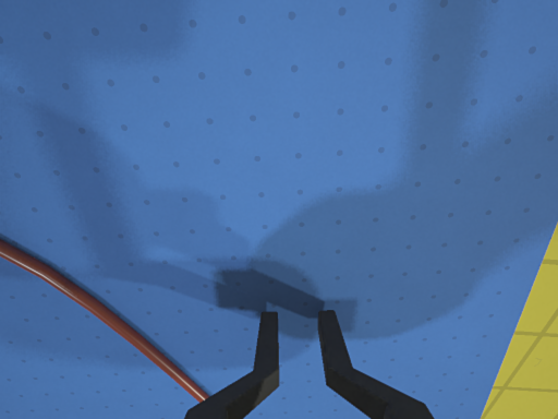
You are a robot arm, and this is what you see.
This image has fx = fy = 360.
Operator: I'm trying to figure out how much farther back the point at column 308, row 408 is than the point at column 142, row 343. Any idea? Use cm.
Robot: By about 3.1 cm.
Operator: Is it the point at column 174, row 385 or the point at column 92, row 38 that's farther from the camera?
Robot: Looks like the point at column 174, row 385.
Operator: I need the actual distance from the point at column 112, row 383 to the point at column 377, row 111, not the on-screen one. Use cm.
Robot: About 15.8 cm apart.
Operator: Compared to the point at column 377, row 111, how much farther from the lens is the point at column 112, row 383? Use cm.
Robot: I'd say 6.2 cm.
